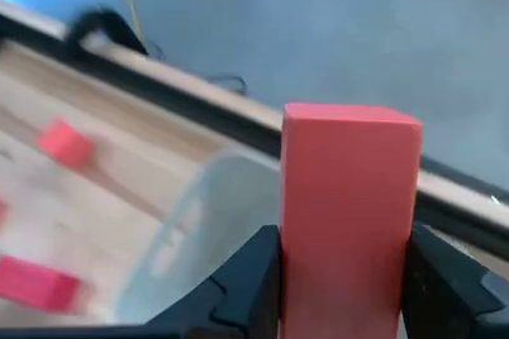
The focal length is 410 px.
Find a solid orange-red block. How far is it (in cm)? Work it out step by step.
Location: (352, 144)
Opposite edges: (281, 233), (407, 237)
Apparent size = √((407 - 281)² + (237 - 233)²) = 126 px
True size ≈ 2.8 cm
Distance = focal length × true size / apparent size = 410 × 2.8 / 126 = 9.1 cm
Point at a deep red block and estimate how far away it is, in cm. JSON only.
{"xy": [28, 283], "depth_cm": 31.5}
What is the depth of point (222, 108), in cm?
39.5
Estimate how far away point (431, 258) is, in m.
0.081
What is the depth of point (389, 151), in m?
0.086
